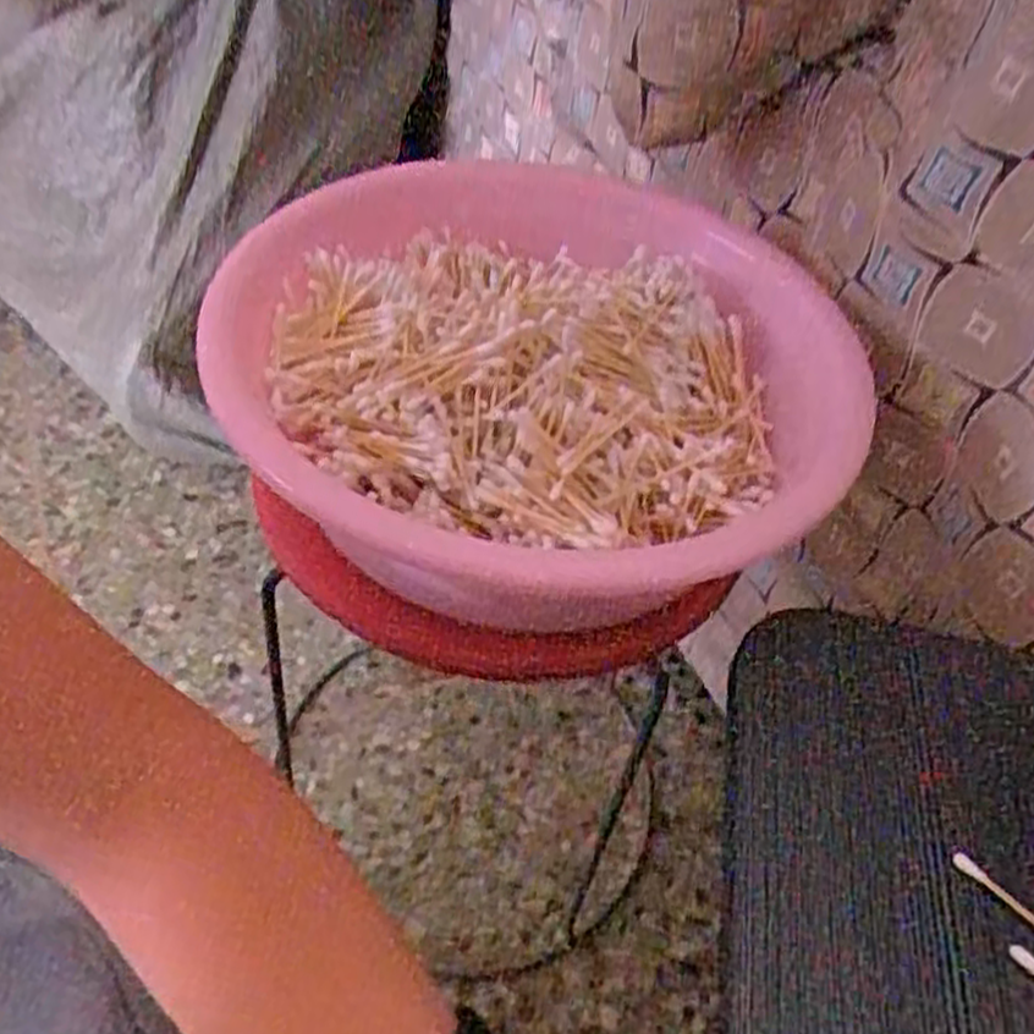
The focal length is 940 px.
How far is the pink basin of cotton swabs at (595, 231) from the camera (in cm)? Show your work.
Edge pixels: (203, 396), (873, 396)
Actual size ≈ 38.2 cm
Size in the image = 873 − 203 = 670 px
Depth = focal length × actual size ÷ size in the image = 940 × 38.2 ÷ 670 = 53.6 cm
